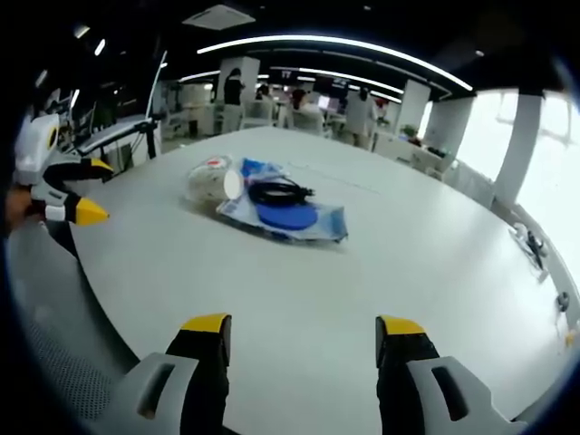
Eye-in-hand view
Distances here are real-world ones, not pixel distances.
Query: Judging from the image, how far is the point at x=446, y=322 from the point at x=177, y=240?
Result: Measured in 3D, the distance from the point at x=446, y=322 to the point at x=177, y=240 is 16.7 inches.
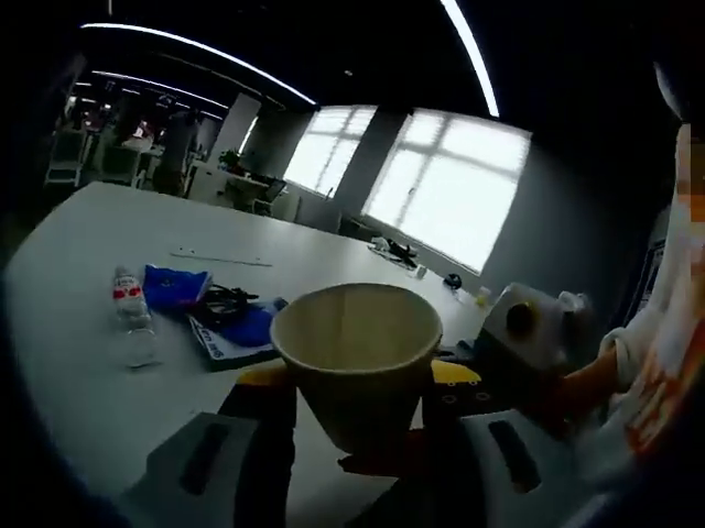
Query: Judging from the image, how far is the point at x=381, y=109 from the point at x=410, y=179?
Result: Measured in 3D, the distance from the point at x=381, y=109 to the point at x=410, y=179 is 58.8 inches.
